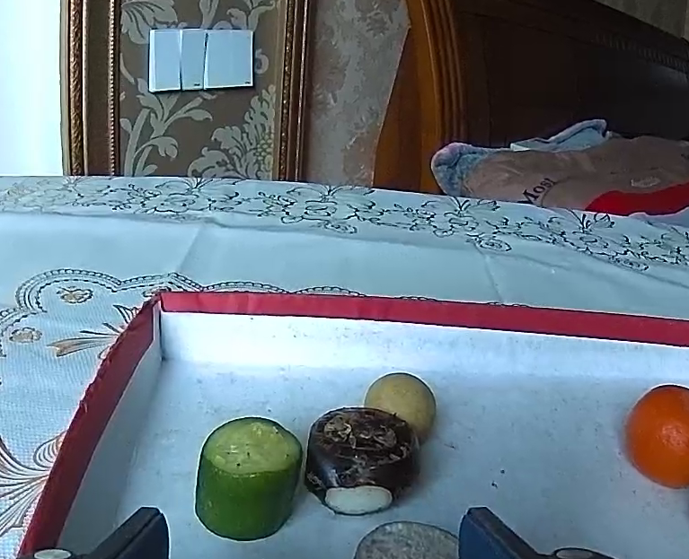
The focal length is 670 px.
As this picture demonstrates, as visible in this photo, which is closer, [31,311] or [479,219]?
[31,311]

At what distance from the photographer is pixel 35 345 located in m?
0.31

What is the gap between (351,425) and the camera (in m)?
0.23

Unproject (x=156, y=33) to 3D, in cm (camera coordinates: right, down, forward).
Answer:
(-25.1, -34.3, 85.9)

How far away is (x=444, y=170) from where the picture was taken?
1178mm

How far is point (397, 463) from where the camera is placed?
219 millimetres

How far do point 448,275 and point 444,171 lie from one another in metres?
0.77

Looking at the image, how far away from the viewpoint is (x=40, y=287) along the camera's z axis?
1.228 feet

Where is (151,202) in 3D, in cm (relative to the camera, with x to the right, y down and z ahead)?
(-16.2, -6.8, 55.3)

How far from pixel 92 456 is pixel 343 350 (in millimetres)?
135

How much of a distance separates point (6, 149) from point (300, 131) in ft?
1.58

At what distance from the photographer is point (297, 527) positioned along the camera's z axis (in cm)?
21.4

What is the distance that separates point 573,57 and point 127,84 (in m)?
1.17

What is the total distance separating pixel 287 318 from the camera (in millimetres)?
304

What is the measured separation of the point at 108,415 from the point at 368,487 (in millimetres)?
96

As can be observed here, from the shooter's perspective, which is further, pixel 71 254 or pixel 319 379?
pixel 71 254

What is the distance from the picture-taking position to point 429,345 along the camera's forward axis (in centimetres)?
31.4

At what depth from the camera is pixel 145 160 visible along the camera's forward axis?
915 millimetres

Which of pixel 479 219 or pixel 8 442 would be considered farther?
pixel 479 219

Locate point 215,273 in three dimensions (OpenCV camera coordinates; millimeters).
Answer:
(-80, -5, 416)

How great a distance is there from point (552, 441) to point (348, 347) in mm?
102

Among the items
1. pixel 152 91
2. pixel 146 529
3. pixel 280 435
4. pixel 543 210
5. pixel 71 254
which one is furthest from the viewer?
pixel 152 91

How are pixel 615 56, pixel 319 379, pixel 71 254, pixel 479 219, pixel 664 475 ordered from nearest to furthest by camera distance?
pixel 664 475, pixel 319 379, pixel 71 254, pixel 479 219, pixel 615 56
